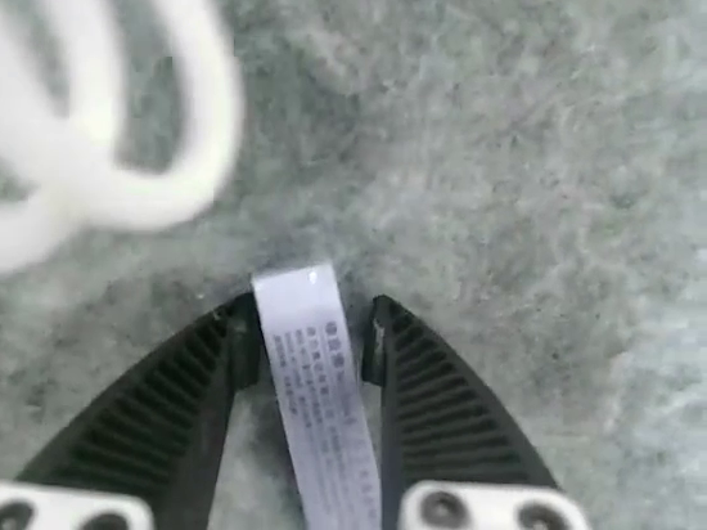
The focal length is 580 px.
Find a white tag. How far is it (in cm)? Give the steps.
Position in the image: (315, 390)
Edge pixels: (280, 411), (360, 393)
Size in pixels = √((360 − 280)² + (411 − 393)²) = 82 px
Physical size ≈ 1.5 cm
Depth = focal length × physical size ÷ size in pixels = 580 × 1.5 ÷ 82 = 10.6 cm
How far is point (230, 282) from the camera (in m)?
0.121
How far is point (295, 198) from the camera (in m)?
0.120
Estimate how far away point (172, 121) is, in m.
0.117
